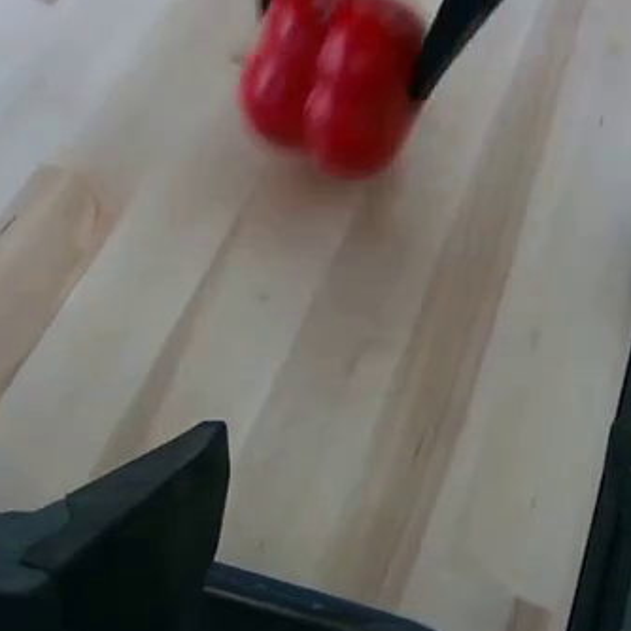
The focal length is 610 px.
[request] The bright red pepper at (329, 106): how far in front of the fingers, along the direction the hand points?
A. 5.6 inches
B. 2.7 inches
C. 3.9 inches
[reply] A.
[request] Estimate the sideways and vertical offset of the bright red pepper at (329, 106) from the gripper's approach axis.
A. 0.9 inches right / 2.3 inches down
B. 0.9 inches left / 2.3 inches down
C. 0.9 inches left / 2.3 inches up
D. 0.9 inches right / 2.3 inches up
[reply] C.
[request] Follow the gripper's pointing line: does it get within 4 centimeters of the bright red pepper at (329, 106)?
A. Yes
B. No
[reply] B.
